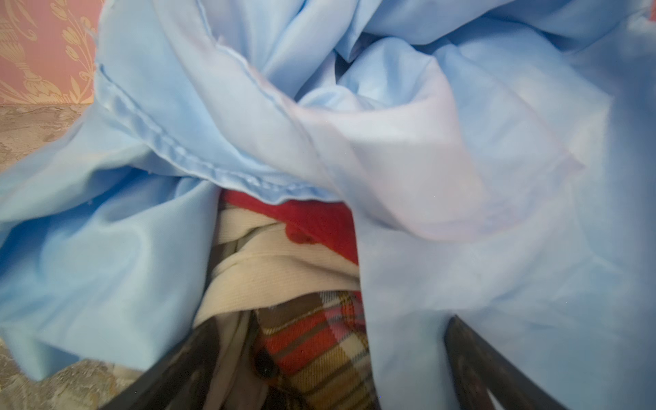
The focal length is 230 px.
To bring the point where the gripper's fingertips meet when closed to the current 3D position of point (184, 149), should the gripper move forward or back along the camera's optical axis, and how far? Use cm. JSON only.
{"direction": "back", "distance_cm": 1.8}

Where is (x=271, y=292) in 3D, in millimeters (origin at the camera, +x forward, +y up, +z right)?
(83, -32, -21)

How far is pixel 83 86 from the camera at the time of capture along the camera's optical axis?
0.43 m

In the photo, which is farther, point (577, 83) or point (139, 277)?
point (577, 83)

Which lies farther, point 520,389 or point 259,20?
point 259,20

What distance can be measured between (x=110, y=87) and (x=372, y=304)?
11.5 centimetres

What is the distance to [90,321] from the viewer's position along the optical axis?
72mm

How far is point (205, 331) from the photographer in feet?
0.28

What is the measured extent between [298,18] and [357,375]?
135mm

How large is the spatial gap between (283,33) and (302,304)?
0.10m

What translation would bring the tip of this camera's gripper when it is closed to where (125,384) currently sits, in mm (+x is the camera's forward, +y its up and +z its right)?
(54, -62, -131)

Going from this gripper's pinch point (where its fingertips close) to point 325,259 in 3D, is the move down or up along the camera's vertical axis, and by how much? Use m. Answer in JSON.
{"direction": "up", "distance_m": 0.029}

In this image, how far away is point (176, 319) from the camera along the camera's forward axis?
0.08 metres

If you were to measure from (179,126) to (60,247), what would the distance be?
0.178 feet

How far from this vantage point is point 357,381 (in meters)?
0.09

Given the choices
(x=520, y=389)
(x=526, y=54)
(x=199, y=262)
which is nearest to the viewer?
(x=520, y=389)

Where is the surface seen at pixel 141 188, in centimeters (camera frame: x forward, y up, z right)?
(8.7, 0.4, -7.2)

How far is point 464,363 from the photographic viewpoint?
3.20 inches

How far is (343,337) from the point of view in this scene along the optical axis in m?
0.09

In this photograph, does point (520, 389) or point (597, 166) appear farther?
point (597, 166)

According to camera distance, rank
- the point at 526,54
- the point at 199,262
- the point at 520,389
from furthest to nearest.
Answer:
the point at 526,54 > the point at 199,262 > the point at 520,389

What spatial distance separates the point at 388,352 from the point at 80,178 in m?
0.12

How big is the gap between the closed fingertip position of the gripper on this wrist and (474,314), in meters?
0.06

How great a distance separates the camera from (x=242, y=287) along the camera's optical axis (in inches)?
3.27

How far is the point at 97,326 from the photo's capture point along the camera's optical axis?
0.234ft

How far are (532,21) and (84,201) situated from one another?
206 mm

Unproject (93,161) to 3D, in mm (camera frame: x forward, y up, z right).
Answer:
(75, 12, -77)
